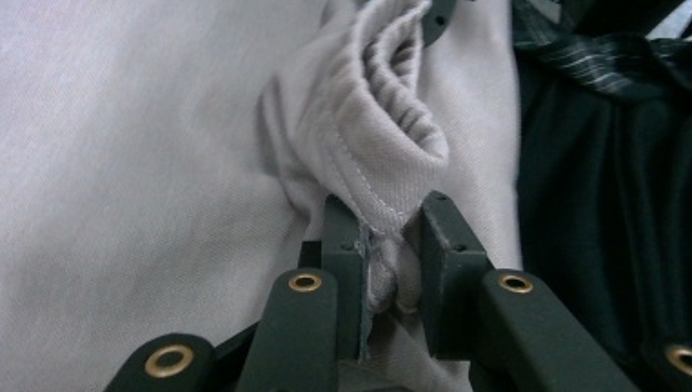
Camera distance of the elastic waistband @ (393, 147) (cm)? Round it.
9 cm.
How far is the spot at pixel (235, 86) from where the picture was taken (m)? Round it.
0.12 m.
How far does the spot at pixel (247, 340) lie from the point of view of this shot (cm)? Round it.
7 cm.
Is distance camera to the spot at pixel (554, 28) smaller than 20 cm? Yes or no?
No.
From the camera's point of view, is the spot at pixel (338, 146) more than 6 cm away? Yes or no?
Yes.
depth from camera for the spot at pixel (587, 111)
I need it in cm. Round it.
25 cm.
